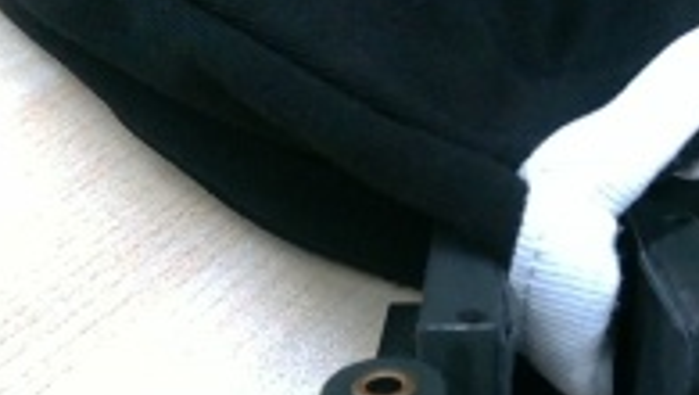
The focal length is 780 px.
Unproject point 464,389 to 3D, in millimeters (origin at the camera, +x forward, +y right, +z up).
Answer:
(74, 11, -18)

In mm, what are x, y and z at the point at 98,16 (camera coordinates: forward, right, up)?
(112, -32, 24)

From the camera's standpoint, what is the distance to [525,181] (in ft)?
0.294

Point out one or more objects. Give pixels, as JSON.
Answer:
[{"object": "white ribbed band", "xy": [607, 188]}]

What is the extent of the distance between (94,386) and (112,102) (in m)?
0.042

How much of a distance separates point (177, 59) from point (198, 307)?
0.037 meters

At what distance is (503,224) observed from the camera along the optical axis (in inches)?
3.47

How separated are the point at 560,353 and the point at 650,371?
0.011 m

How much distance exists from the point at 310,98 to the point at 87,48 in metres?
0.039

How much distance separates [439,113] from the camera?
9.9cm

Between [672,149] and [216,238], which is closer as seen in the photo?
[672,149]

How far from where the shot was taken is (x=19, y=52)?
0.491 ft

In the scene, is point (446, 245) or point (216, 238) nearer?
point (446, 245)

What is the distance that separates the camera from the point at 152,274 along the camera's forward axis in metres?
0.125

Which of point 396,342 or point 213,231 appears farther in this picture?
point 213,231

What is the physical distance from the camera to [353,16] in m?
0.114

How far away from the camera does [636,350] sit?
3.29 inches

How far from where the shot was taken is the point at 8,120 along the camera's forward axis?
14.2cm
